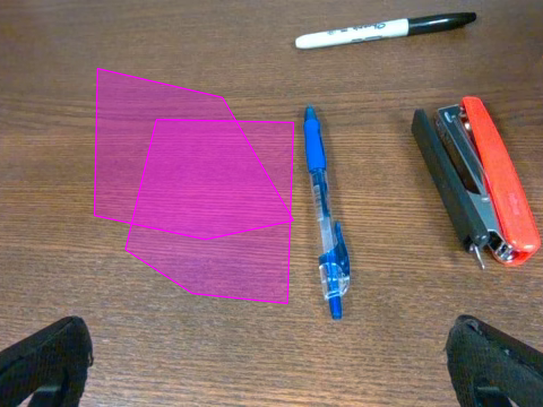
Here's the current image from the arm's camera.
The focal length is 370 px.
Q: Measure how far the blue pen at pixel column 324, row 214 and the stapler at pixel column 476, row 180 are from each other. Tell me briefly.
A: 3.3 inches or so.
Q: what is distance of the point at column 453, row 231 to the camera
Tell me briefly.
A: About 8.0 inches from the camera.
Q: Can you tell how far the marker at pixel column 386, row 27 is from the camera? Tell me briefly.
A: The marker at pixel column 386, row 27 sits about 11.1 inches away.
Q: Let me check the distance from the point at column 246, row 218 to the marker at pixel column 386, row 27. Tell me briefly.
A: 7.3 inches or so.
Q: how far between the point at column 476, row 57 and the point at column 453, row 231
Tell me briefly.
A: I'd say 5.8 inches.
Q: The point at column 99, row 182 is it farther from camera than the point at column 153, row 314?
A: Yes
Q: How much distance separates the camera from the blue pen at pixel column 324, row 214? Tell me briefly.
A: About 8.3 inches.
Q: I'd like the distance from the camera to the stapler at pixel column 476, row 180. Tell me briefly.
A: Its depth is about 7.7 inches.
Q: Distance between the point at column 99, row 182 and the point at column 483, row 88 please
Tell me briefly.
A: approx 10.8 inches
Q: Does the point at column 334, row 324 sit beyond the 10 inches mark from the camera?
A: No
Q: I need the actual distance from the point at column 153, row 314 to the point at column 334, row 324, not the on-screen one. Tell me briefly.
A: It's about 3.9 inches.
